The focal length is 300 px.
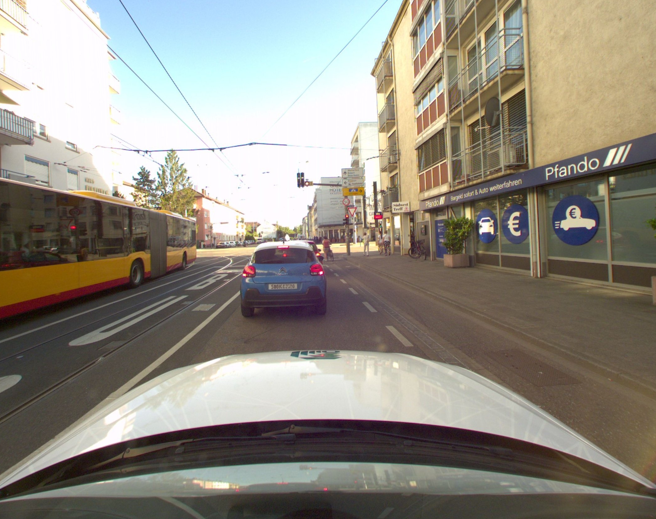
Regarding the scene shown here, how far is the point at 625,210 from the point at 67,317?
1166cm

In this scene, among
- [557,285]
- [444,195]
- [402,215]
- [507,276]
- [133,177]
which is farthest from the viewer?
[133,177]

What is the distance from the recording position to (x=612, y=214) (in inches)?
263

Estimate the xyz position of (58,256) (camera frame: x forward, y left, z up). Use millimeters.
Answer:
(7437, 7015, 93)

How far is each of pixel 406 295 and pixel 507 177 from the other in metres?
4.65

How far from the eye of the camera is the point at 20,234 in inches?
314

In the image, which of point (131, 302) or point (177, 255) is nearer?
point (131, 302)

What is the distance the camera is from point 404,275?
10.5m

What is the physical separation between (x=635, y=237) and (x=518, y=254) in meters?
3.13

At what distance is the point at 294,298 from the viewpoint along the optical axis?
18.5 ft

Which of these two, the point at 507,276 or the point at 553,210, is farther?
the point at 507,276

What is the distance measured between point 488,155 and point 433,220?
5620 millimetres

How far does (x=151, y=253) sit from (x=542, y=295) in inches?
477

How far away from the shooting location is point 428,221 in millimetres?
15548

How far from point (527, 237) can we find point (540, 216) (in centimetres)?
90

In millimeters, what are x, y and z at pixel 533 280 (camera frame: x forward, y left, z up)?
(8034, -5174, -501)

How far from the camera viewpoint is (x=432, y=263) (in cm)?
1335

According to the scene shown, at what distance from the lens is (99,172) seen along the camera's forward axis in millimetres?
21408

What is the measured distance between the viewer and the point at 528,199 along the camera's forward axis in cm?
855

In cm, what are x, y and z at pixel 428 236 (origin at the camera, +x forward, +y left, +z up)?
(1569, -508, 122)

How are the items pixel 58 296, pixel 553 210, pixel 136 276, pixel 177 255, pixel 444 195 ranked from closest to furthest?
pixel 58 296, pixel 553 210, pixel 136 276, pixel 444 195, pixel 177 255

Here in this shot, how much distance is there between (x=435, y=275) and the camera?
9884 mm

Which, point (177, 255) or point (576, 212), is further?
point (177, 255)
